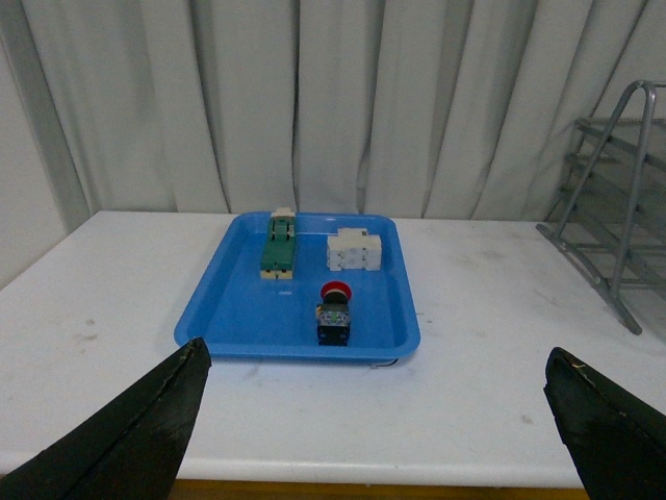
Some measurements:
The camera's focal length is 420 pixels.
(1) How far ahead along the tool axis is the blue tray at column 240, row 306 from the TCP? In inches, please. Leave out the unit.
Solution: 13.5
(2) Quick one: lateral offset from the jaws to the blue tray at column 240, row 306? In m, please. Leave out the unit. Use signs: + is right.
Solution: -0.124
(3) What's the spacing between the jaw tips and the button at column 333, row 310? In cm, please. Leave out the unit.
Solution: 36.8
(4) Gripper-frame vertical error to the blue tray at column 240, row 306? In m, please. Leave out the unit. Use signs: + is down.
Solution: 0.246
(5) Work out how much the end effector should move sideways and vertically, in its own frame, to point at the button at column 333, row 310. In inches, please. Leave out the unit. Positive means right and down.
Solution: -0.3, 8.6
